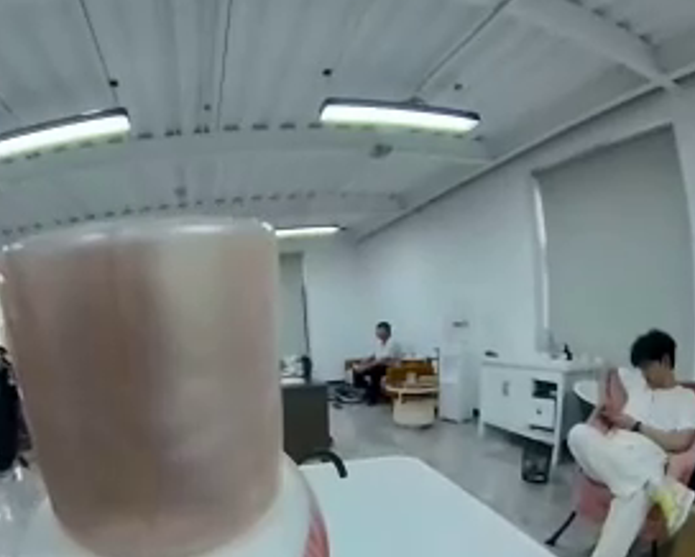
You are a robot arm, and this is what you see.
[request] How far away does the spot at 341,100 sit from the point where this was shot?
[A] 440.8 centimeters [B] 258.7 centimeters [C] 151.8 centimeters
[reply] B
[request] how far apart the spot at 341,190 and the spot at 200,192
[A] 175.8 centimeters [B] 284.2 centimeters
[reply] A
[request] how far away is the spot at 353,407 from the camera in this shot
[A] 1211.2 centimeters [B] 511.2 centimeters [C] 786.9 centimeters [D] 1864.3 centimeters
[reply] B
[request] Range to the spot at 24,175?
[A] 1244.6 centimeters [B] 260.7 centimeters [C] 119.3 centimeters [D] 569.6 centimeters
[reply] B
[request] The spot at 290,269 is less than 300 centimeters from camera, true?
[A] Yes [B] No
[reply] B
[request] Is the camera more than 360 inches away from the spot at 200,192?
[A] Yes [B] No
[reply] B
